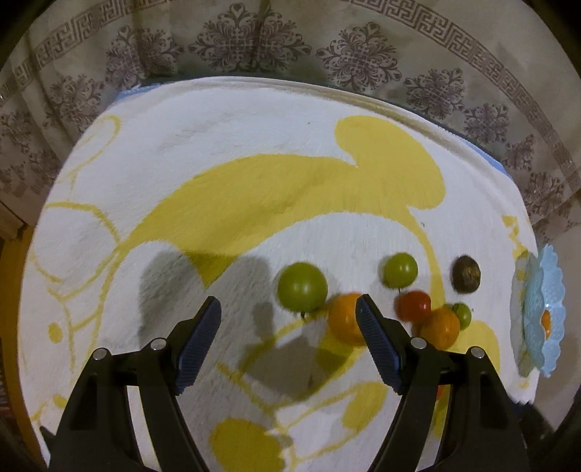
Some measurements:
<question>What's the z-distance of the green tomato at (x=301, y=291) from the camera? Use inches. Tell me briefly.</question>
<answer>The green tomato at (x=301, y=291) has a depth from the camera of 5.3 inches.</answer>
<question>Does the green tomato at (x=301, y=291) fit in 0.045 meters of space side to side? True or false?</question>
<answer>true</answer>
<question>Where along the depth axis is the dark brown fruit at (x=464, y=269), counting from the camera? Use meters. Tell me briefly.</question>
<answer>In camera coordinates, the dark brown fruit at (x=464, y=269) has a depth of 0.171 meters.</answer>
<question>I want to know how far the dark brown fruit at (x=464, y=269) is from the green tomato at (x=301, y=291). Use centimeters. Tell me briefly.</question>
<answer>Straight-line distance, the dark brown fruit at (x=464, y=269) to the green tomato at (x=301, y=291): 17.2 centimeters.</answer>
